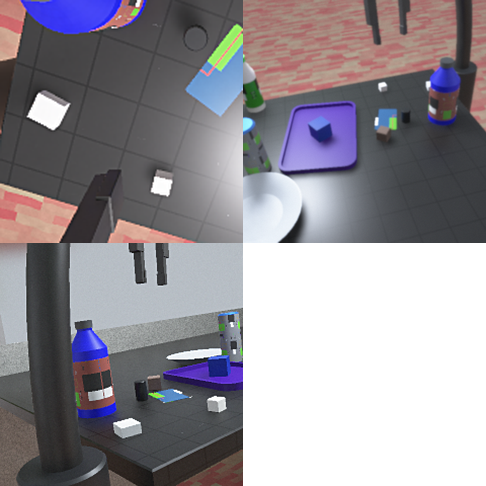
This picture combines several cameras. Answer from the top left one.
So is the cylinder at <195, 38> further from the camera than 40 centimetres, would you say? Return a boolean. false
So is the card at <231, 72> further from the camera than 20 centimetres, would you say? Return a boolean. true
So is the block at <48, 109> further from the camera than 30 centimetres, would you say? Return a boolean. true
So is point <125, 226> further from the camera than 50 centimetres, would you say? Return a boolean. true
So is point <181, 150> further from the camera than 20 centimetres, would you say? Return a boolean. true
